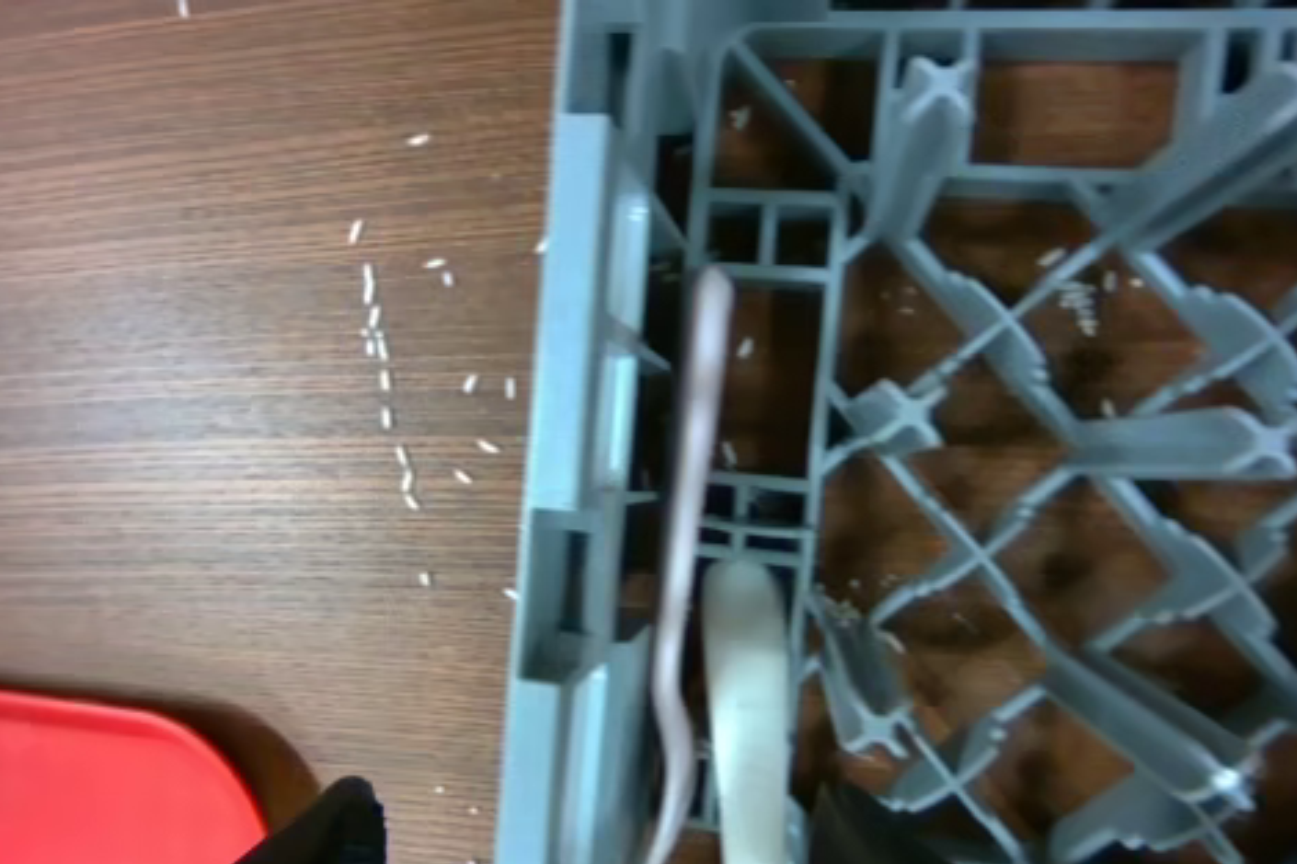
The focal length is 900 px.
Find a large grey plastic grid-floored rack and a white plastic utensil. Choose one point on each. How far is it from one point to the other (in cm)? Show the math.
Large grey plastic grid-floored rack: at (1135, 445), depth ~ 21.0 cm
White plastic utensil: at (743, 597), depth ~ 22.9 cm
Difference across the image ~ 9.8 cm
Depth difference = 22.9 - 21.0 = 1.9 cm
Straight-line distance = sqrt(difference across the image**2 + depth difference**2) = sqrt(9.8**2 + 1.9**2) = 10.0 cm
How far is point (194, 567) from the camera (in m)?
0.282
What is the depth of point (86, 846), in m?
0.291
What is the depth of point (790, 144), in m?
0.236
